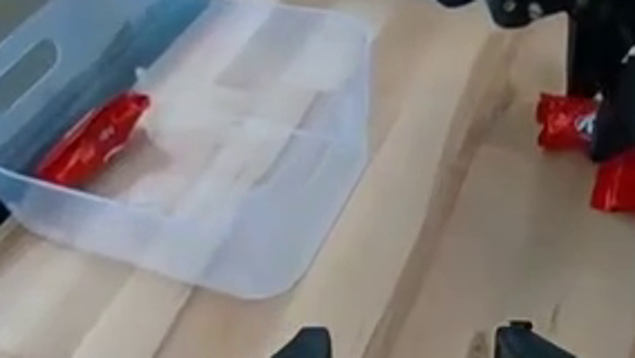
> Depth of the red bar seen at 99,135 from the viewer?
Somewhere near 43.0 cm.
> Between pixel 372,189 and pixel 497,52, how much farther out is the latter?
7.4 cm farther.
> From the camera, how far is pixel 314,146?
43.2 cm or so.
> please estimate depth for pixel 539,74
45.1 cm from the camera.
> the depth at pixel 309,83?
Its depth is about 47.6 cm.
